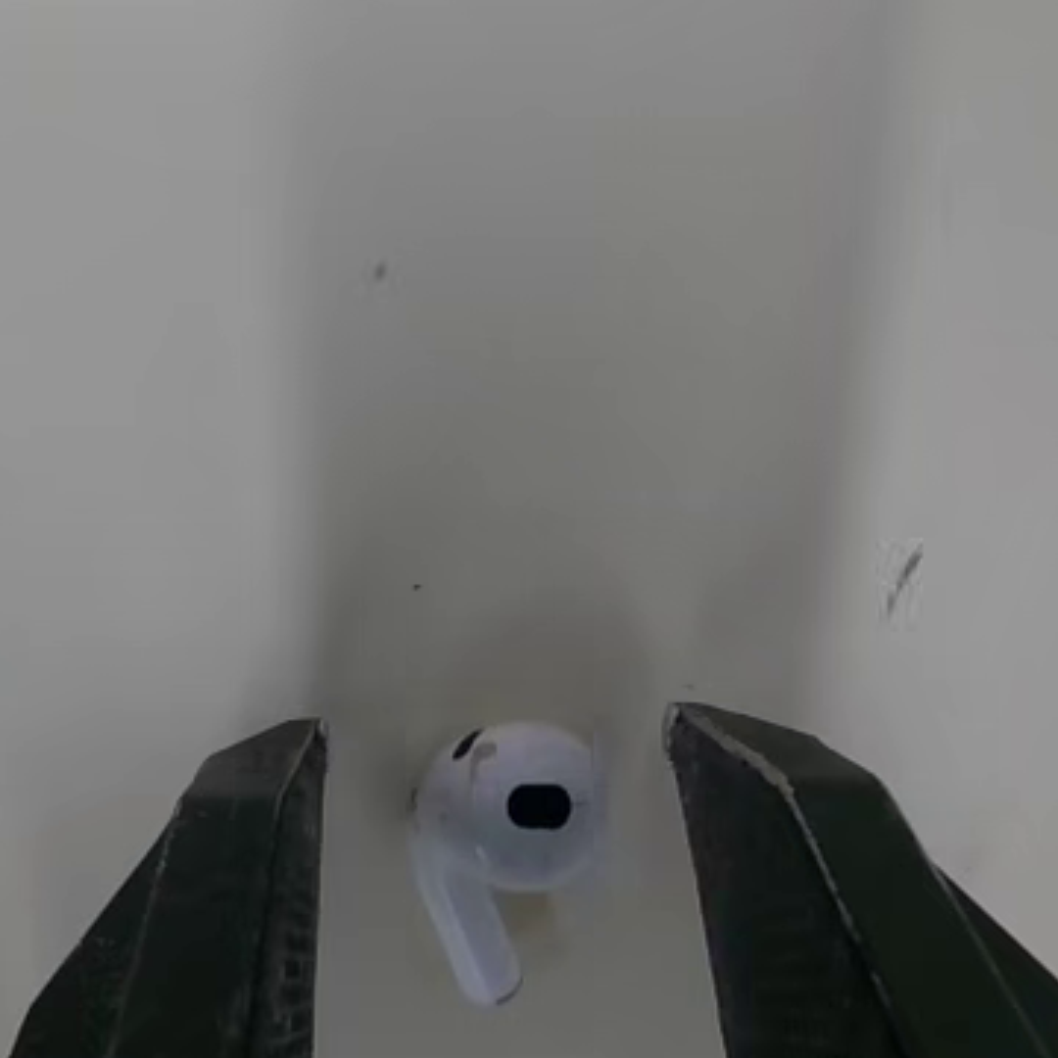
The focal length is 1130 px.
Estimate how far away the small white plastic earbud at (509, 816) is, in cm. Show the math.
True span ≈ 2.3 cm
Edges: (438, 936), (562, 729)
Span in the image = √((562 - 438)² + (936 - 729)²) = 241 px
Depth = focal length × true span / span in the image = 1130 × 2.3 / 241 = 10.8 cm
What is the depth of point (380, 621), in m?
0.10
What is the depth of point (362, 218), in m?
0.09
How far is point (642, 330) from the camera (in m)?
0.10
